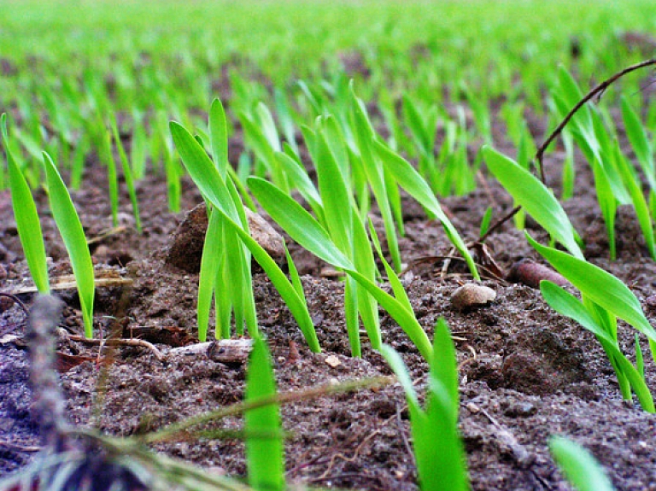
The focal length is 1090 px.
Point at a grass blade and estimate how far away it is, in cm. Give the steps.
Position in the image: (73, 241)
Edge pixels: (47, 154), (91, 336)
Size in pixels = sqrt((91 - 47)**2 + (336 - 154)**2) = 187 px
Real size ~ 6.9 cm
Depth = focal length * real size / size in pixels = 1090 * 6.9 / 187 = 40.2 cm
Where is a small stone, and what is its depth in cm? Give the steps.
Position in the image: (196, 239)
Edge pixels: (171, 242), (279, 234)
Size in pixels = sqrt((279 - 171)**2 + (242 - 234)**2) = 108 px
Real size ~ 4.8 cm
Depth = focal length * real size / size in pixels = 1090 * 4.8 / 108 = 48.4 cm
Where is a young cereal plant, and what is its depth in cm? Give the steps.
Position in the image: (235, 224)
Edge pixels: (172, 121), (319, 350)
Size in pixels = sqrt((319 - 172)**2 + (350 - 121)**2) = 272 px
Real size ~ 9.5 cm
Depth = focal length * real size / size in pixels = 1090 * 9.5 / 272 = 38.1 cm
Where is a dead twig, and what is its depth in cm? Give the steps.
Position in the image: (119, 343)
Edge pixels: (65, 335), (165, 356)
Size in pixels = sqrt((165 - 65)**2 + (356 - 335)**2) = 102 px
Real size ~ 3.9 cm
Depth = focal length * real size / size in pixels = 1090 * 3.9 / 102 = 41.7 cm
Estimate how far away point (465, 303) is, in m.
0.433
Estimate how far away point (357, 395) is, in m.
0.368
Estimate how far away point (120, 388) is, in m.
0.378
